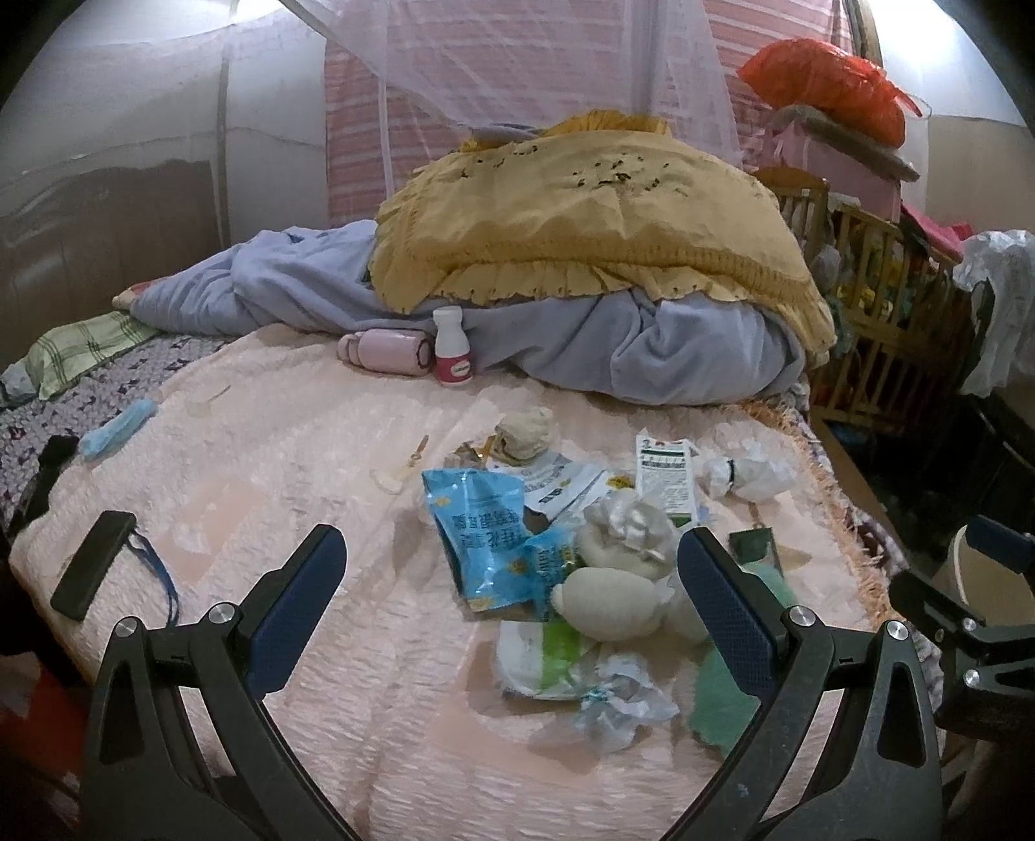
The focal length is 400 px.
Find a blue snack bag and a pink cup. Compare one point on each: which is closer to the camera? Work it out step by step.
Blue snack bag: pixel (476, 518), depth ≈ 29.3 cm
Pink cup: pixel (389, 350), depth ≈ 56.3 cm
Comparison: 29.3 < 56.3
Closer to the camera: blue snack bag
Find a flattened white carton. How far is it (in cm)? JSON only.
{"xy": [667, 476], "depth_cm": 31.8}
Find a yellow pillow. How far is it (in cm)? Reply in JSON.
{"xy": [583, 220], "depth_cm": 44.1}
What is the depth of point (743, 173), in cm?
47.5
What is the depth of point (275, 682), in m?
0.062
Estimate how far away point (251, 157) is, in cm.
130.8
